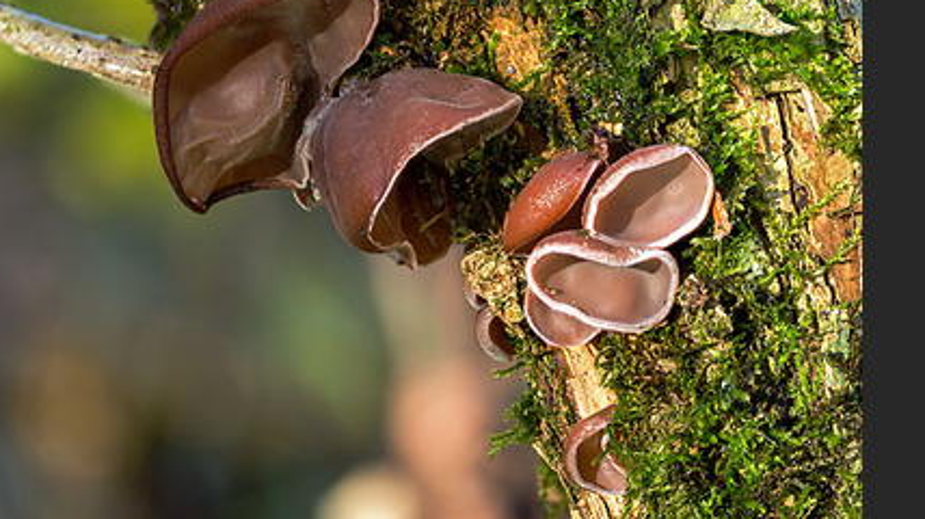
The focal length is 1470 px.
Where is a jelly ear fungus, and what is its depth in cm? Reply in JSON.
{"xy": [400, 156], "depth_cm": 23.1}
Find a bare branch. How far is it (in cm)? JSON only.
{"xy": [61, 44], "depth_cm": 29.7}
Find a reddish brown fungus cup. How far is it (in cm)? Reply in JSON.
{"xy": [258, 76], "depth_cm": 25.4}
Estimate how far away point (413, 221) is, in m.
0.254
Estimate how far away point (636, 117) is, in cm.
23.9
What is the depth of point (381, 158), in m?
0.233
